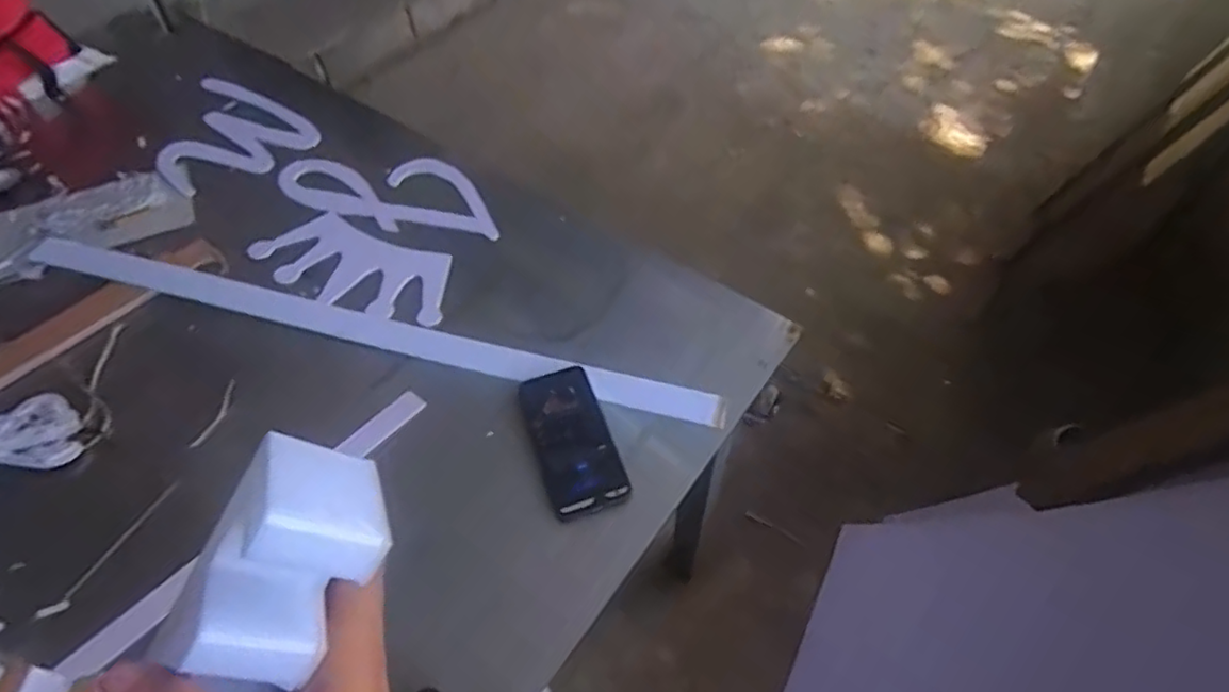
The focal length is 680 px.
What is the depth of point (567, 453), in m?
0.690
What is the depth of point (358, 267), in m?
0.851
